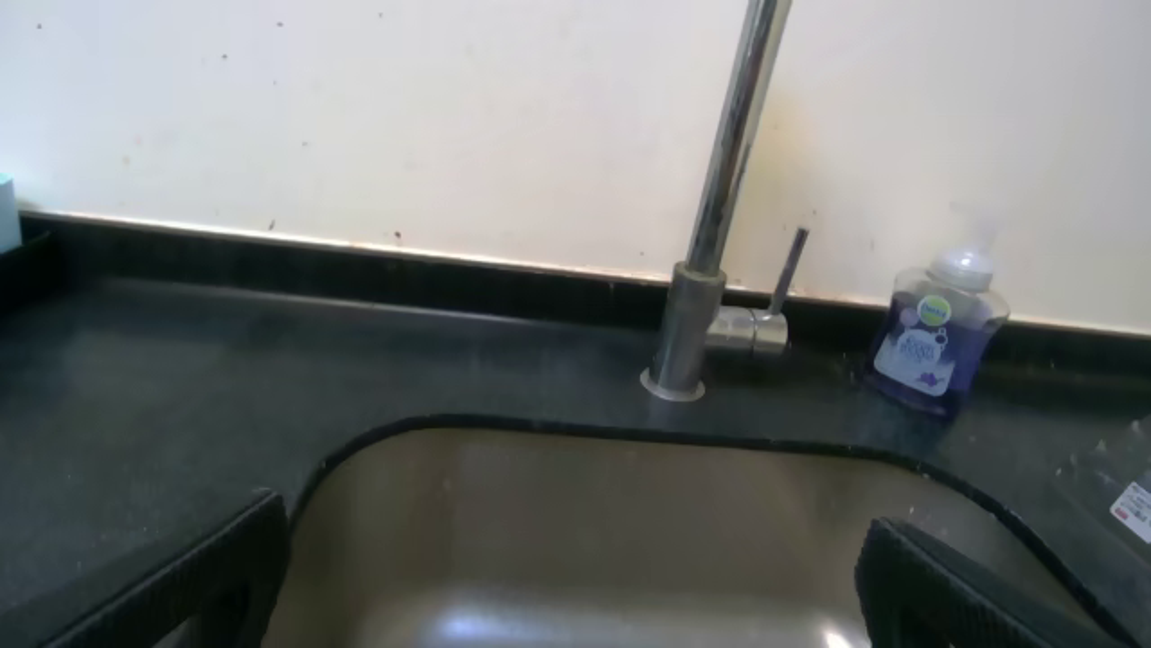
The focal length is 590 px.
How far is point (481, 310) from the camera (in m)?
0.50
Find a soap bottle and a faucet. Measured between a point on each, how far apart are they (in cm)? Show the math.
Soap bottle: pixel (948, 314), depth ≈ 46.2 cm
Faucet: pixel (702, 326), depth ≈ 42.6 cm
Difference across the image ≈ 20.3 cm
Depth difference = 46.2 - 42.6 = 3.6 cm
Total distance = √(difference across the image² + depth difference²) = √(20.3² + 3.6²) = 20.6 cm
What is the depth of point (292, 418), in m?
0.36
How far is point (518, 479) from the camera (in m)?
0.36
